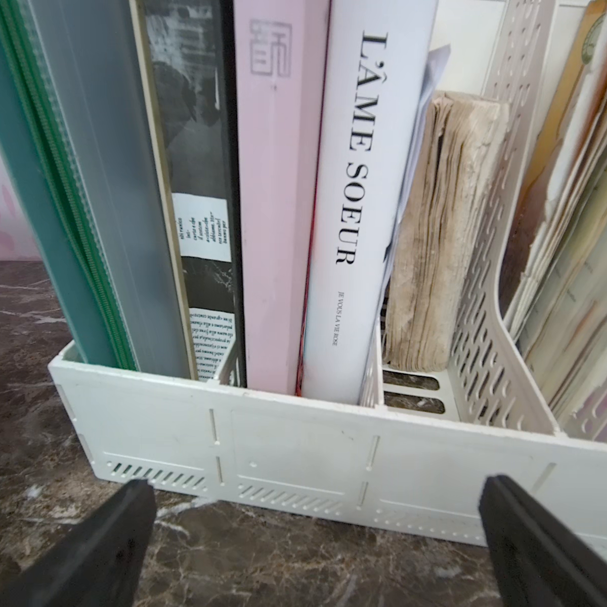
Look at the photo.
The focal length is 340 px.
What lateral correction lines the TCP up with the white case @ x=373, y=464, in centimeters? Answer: right 2.9
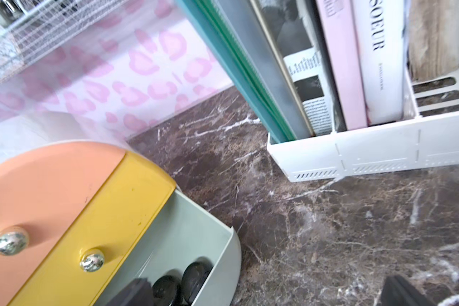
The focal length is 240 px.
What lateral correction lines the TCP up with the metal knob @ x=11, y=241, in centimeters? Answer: left 22.0
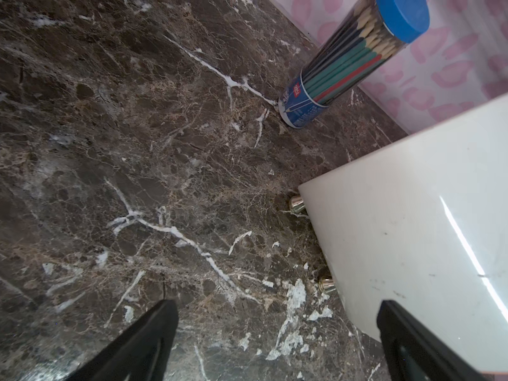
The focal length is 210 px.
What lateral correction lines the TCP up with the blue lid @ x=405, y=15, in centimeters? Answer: right 11.6
